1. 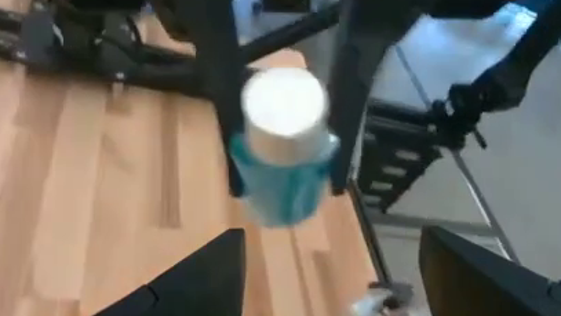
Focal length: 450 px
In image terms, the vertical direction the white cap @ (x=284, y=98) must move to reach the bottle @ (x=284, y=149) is down.
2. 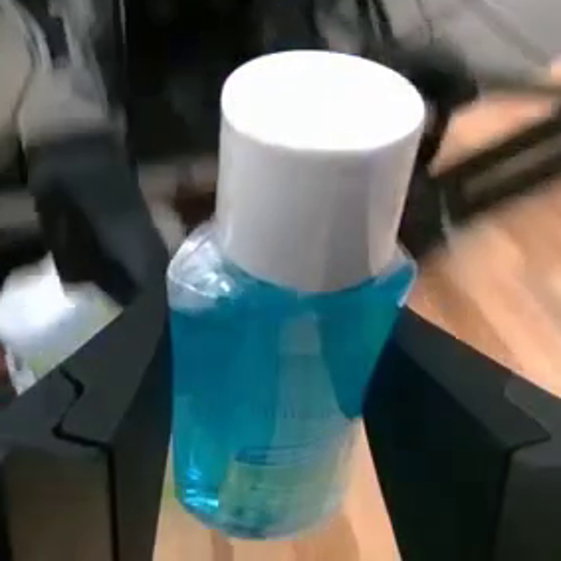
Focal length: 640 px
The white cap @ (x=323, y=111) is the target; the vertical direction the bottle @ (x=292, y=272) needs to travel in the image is up.
